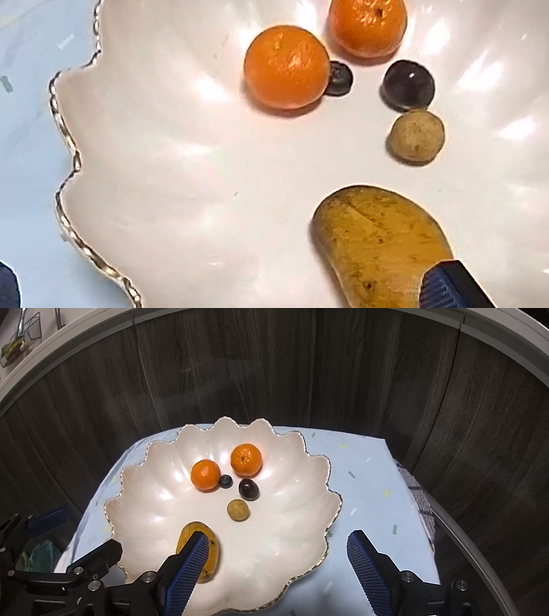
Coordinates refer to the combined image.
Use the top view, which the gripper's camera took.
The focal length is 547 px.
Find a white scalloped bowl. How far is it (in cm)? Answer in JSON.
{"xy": [191, 189], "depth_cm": 26.0}
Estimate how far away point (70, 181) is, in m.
0.197
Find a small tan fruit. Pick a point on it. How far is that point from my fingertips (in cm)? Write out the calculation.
Where the fingertips would meet: pixel (219, 259), depth ~ 13.1 cm
Small tan fruit: pixel (415, 136), depth ~ 25.5 cm
Forward = object depth - fingertip depth = 25.5 - 13.1 = 12.4 cm
Right of the fingertips ~ 9.6 cm
Down from the fingertips ~ -2.5 cm
Distance = sqrt(forward**2 + right**2 + down**2) = sqrt(12.4**2 + 9.6**2 + (-2.5)**2) = 15.9 cm
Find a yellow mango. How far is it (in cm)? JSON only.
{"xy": [382, 256], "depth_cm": 20.0}
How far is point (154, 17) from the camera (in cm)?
28.1
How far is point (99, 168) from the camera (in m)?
0.221
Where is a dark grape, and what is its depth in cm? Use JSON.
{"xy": [406, 84], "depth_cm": 27.6}
